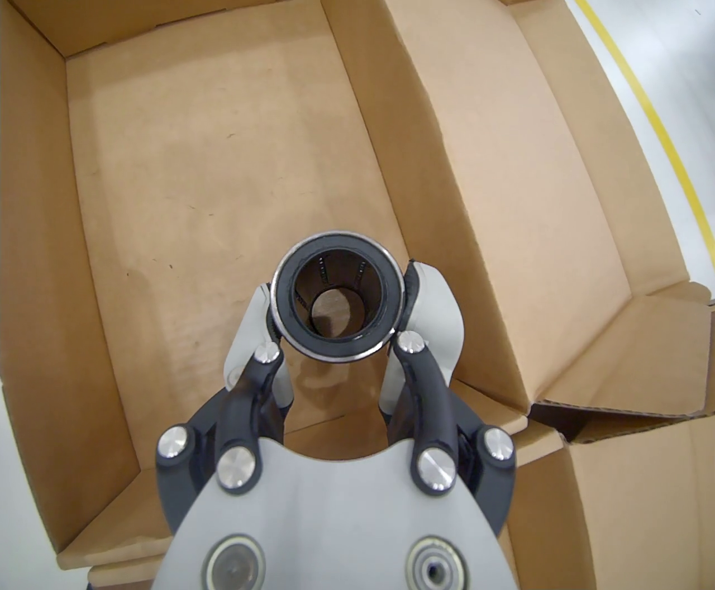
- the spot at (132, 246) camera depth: 168 millimeters.
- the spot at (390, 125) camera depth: 156 millimeters.
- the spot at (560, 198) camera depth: 174 millimeters.
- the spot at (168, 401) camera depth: 161 millimeters.
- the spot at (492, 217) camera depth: 124 millimeters.
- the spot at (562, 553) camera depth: 124 millimeters.
